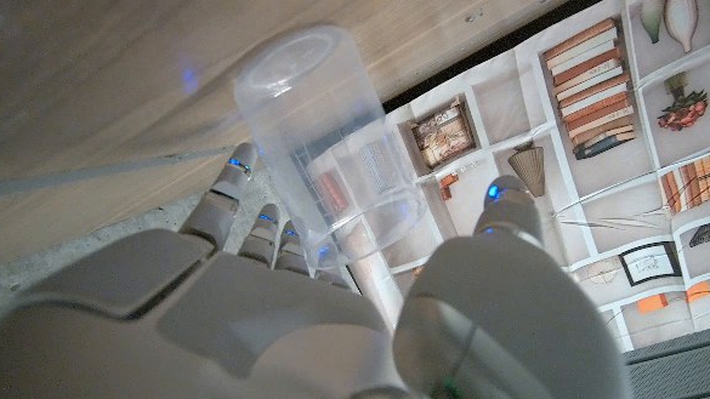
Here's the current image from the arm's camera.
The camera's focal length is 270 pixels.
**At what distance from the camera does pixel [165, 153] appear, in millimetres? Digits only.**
185

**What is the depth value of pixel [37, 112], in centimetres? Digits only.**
8.1

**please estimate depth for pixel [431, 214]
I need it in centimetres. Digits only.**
74.0

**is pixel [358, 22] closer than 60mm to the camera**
No

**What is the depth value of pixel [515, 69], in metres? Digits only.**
0.627

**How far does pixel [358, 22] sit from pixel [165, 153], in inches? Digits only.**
5.9

